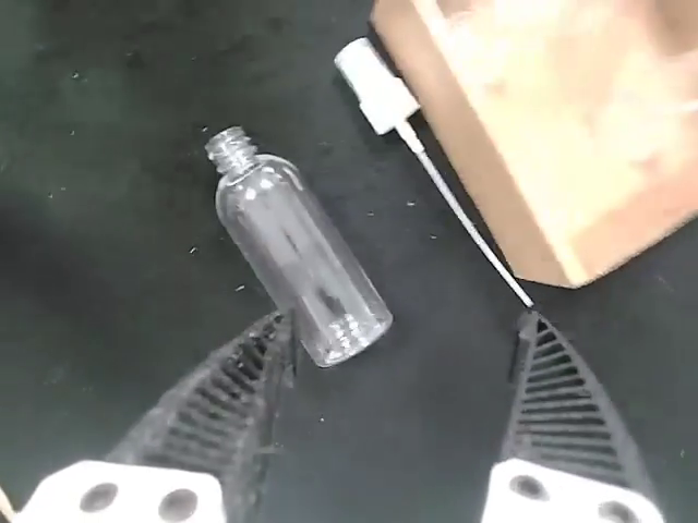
what is distance of the point at x=414, y=323 to the camera
(in inches) Just the number.
10.0
How far back from the lens is the bottle near x=296, y=255 (inches)? Just the number.
8.3
Tell me the depth offset from the point at x=133, y=296 to the point at x=637, y=290. (in inches) Just the number.
1.4
